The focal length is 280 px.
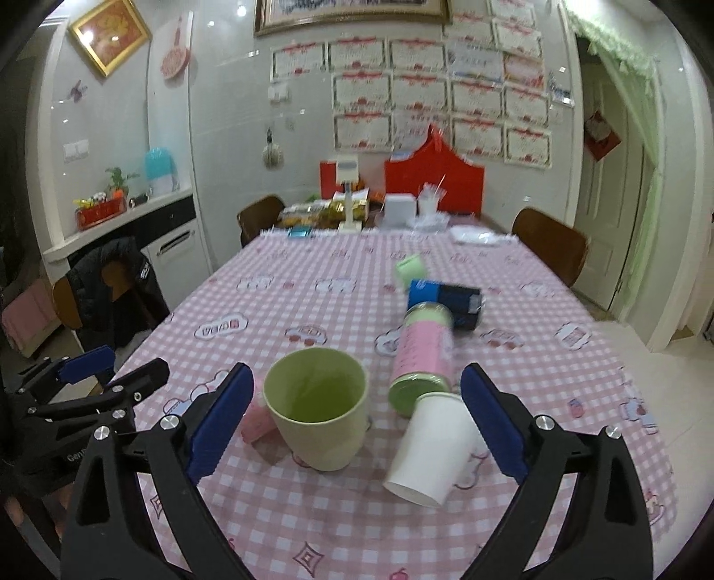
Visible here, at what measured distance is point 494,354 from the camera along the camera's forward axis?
0.35 metres

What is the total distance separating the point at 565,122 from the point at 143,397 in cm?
171.6

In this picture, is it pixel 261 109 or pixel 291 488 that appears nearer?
pixel 291 488

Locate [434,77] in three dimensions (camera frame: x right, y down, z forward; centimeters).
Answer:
(35.7, -97.4, 94.4)

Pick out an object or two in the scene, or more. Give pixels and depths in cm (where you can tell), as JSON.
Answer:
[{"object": "tabletop", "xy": [558, 393], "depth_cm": 26.9}, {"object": "green cup", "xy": [319, 417]}, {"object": "white cup", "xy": [431, 451], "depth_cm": 18.1}]

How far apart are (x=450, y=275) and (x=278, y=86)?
3.980ft

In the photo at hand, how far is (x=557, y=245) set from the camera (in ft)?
2.30

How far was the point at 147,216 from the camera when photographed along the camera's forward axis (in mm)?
994

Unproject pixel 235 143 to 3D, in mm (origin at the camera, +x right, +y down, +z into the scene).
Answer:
(-627, -765, 1190)

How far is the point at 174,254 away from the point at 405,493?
4.891 ft

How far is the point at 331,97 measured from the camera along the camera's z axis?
1.05 metres

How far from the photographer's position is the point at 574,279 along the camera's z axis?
61.1cm

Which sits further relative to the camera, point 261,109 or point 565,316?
point 261,109

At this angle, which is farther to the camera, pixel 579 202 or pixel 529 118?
pixel 579 202

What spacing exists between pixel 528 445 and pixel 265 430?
242 millimetres

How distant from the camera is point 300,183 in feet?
4.19

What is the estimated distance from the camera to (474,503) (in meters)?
0.18

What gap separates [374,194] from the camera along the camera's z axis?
1207 mm
